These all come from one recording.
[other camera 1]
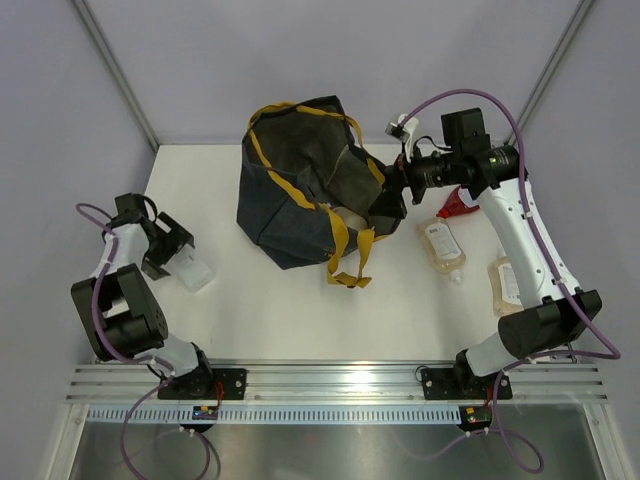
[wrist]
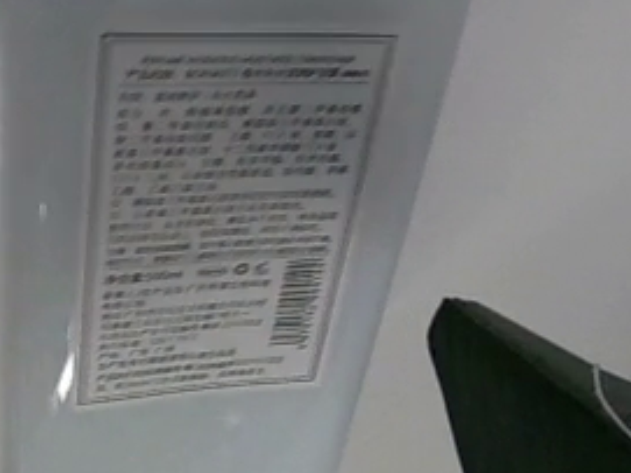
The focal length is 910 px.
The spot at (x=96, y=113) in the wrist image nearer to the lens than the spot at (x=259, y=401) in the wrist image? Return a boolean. True
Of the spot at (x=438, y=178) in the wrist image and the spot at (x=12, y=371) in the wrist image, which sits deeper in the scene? spot at (x=438, y=178) in the wrist image
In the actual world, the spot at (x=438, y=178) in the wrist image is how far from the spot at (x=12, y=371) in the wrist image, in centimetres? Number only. 11.2
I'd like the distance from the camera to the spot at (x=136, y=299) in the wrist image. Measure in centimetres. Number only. 15.2
